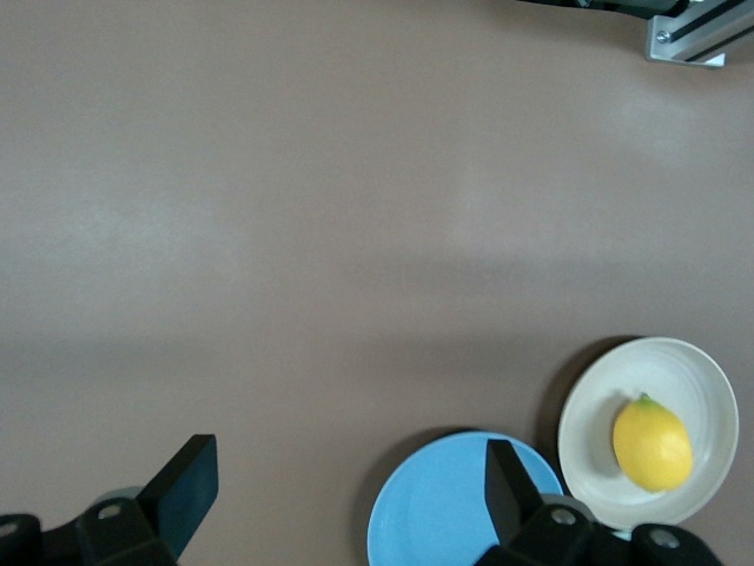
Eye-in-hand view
Q1. Which way must the camera pan, left or right, for the lemon to leave the frame without ever passing the middle?
A1. left

Q2. After a top-bottom mirror of this image, would the lemon sit in the left or right half?
A2. right

Q3. Scanning this image left to right, as in English, would you reach the plate at <663, 368> before or after the centre?
A3. after

